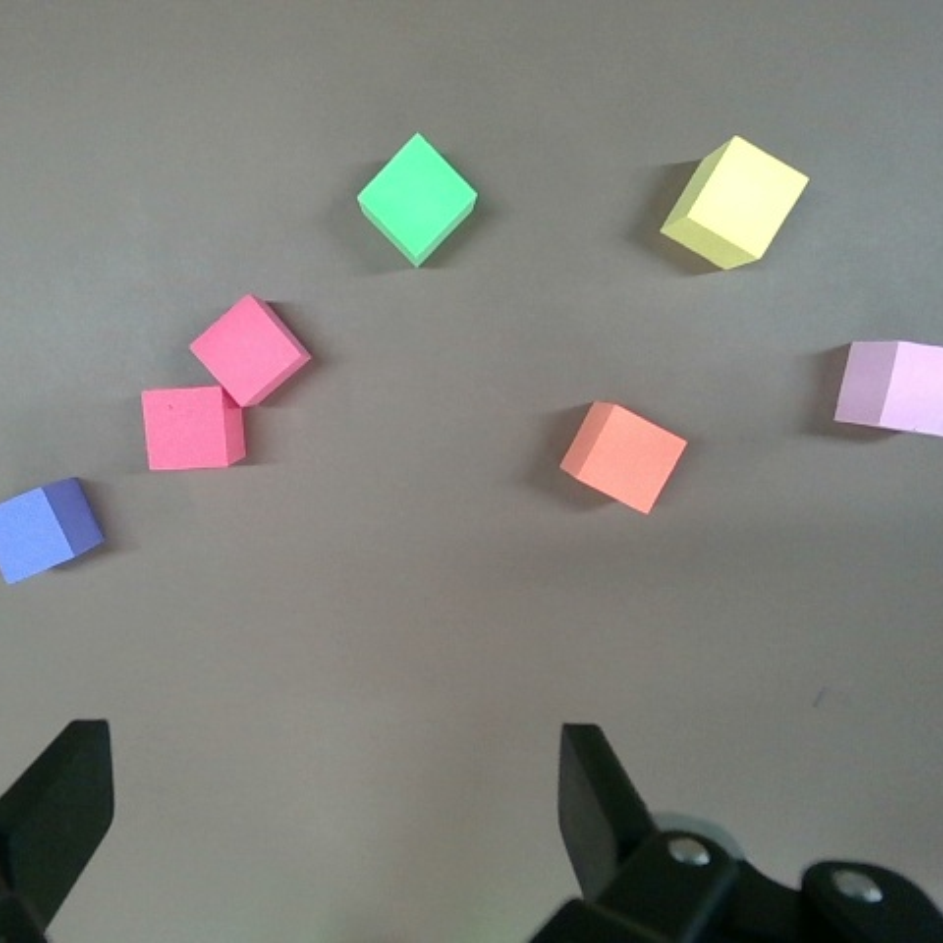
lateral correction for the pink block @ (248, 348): left
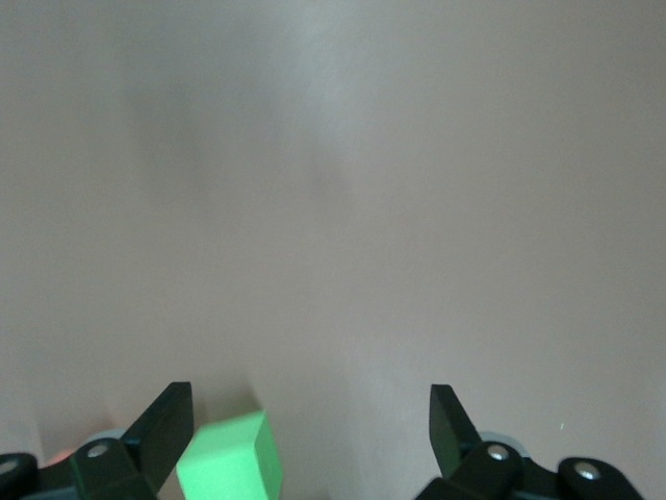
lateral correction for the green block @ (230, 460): left
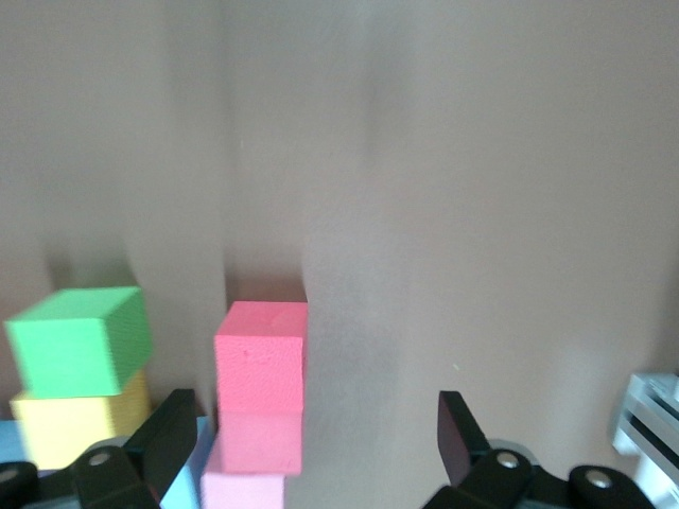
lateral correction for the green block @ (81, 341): left
